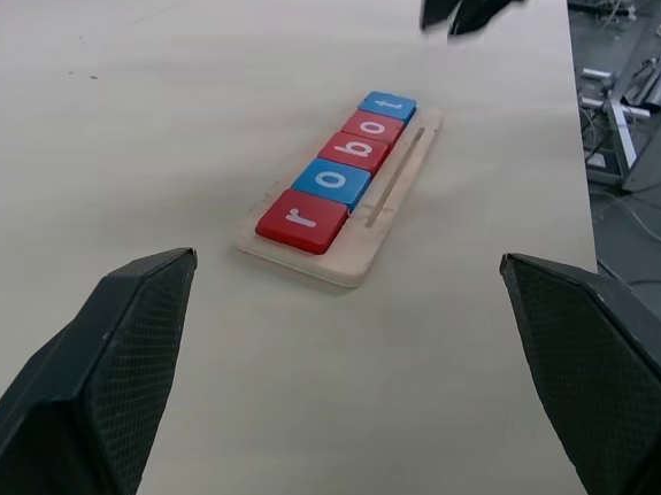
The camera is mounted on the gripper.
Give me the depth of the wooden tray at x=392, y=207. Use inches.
approximately 8.7 in
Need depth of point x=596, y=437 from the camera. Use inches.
approximately 2.7 in
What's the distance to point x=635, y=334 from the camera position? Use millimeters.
approximately 64 mm
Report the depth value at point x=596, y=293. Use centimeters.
approximately 7.3 cm
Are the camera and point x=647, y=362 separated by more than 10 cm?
no
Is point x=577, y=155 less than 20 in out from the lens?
yes
